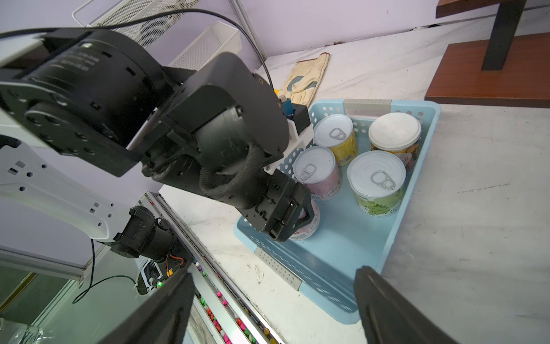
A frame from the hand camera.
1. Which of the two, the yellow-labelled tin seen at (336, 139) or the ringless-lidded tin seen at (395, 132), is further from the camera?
The yellow-labelled tin, I'd say.
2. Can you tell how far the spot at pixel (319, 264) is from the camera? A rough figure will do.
It's 31 cm away.
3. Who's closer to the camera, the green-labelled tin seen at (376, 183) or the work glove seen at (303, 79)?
Pretty sure it's the green-labelled tin.
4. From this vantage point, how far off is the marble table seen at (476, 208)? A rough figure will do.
Around 25 cm.
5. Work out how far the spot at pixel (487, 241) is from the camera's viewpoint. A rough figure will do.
Roughly 23 cm.
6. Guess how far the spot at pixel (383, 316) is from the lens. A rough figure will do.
7 cm from the camera.
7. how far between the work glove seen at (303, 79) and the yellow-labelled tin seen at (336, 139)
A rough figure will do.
About 32 cm.
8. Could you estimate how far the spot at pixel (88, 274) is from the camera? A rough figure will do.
It's roughly 59 cm from the lens.
